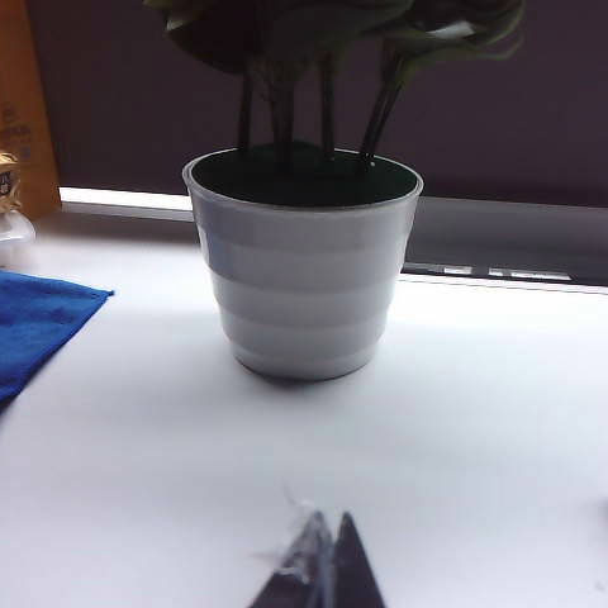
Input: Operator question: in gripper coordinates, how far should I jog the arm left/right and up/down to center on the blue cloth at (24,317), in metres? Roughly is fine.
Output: left by 0.27 and down by 0.14
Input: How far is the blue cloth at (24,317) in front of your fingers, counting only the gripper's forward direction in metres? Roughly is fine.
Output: 0.31
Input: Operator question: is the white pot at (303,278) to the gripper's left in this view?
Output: Yes.
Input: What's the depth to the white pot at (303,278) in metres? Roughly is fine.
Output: 0.35
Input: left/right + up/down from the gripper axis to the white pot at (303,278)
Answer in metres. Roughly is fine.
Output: left by 0.04 and down by 0.08
